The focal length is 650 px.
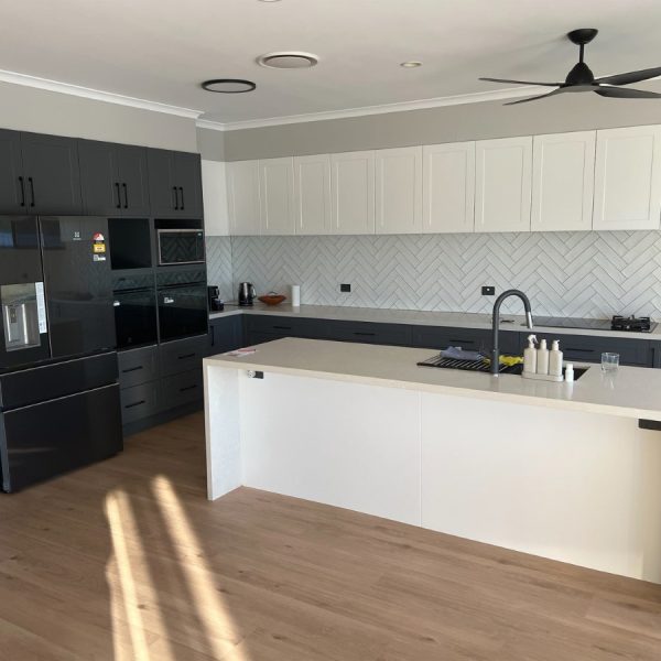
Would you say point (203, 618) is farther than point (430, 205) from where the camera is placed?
No

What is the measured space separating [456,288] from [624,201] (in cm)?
156

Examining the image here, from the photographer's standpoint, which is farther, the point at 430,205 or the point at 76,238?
the point at 430,205

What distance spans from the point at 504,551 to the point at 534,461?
486mm

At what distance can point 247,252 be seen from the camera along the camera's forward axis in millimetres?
6824

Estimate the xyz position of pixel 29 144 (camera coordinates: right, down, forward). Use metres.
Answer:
(-1.97, -1.21, 4.25)

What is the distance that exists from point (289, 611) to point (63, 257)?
269 cm

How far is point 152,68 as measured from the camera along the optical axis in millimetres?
4086

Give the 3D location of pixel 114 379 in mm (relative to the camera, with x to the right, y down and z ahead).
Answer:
(-1549, 351, 4664)

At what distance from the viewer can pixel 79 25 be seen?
324cm

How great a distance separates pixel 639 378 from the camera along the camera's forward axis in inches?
121

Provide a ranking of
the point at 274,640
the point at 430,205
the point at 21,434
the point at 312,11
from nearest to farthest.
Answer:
the point at 274,640
the point at 312,11
the point at 21,434
the point at 430,205

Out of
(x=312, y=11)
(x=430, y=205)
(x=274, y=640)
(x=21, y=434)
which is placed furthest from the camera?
(x=430, y=205)

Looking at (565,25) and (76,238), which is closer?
(565,25)

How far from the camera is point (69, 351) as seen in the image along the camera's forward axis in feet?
14.1

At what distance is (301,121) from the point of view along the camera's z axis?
585 cm

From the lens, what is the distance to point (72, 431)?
4.35 metres

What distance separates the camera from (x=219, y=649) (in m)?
2.49

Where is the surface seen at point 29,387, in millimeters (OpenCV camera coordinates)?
(-1879, 354, 4066)

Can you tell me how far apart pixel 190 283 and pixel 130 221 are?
2.36ft

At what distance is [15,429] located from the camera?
402 centimetres

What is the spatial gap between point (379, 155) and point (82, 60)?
8.28ft

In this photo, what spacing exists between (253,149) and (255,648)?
473 centimetres
